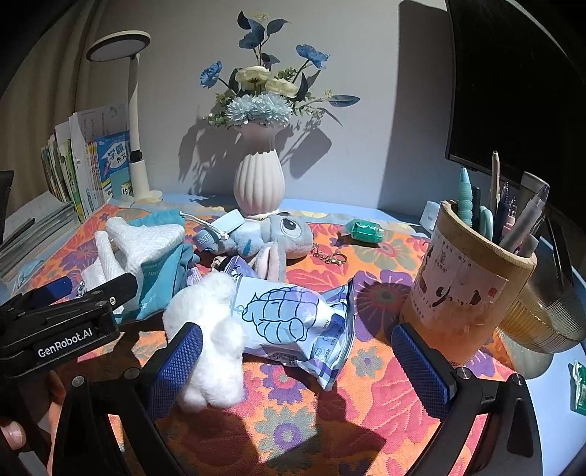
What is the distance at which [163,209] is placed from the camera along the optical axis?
1.386 feet

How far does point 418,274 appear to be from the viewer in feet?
0.58

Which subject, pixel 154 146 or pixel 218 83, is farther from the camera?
pixel 154 146

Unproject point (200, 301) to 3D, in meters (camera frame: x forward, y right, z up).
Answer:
(0.133, -0.061, -0.026)

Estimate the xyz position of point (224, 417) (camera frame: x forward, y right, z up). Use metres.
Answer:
(0.122, -0.049, -0.108)

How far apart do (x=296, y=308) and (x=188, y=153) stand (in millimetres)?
523

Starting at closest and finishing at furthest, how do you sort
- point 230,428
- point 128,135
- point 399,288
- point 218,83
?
point 230,428 → point 399,288 → point 218,83 → point 128,135

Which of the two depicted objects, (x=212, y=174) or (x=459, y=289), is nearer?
(x=459, y=289)

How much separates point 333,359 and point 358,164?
1.370 feet

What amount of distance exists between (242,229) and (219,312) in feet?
0.45

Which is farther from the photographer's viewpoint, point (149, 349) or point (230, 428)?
point (149, 349)

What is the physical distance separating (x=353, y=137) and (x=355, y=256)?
27.7 cm

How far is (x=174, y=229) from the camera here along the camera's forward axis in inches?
7.16

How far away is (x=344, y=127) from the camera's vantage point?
401mm

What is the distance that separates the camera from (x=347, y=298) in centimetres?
17.1

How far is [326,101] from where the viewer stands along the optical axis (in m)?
0.35

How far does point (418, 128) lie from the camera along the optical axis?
367 millimetres

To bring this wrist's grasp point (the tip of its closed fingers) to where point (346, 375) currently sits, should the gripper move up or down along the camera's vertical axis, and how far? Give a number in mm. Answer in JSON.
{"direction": "down", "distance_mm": 53}

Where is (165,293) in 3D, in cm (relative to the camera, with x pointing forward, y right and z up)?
(15.9, -10.5, -2.6)

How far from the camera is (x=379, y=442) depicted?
108 mm

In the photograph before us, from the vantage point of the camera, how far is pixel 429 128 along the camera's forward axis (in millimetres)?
359

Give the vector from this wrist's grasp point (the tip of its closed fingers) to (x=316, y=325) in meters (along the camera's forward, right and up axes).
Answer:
(0.016, 0.012, -0.007)

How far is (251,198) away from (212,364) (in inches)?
11.87

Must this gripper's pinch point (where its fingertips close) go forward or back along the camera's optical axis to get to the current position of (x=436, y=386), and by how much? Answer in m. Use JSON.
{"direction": "back", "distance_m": 0.067}

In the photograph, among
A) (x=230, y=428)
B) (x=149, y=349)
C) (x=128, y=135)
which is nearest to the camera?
(x=230, y=428)

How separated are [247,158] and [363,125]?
0.25 m

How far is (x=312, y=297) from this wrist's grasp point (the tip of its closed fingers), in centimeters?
2.9
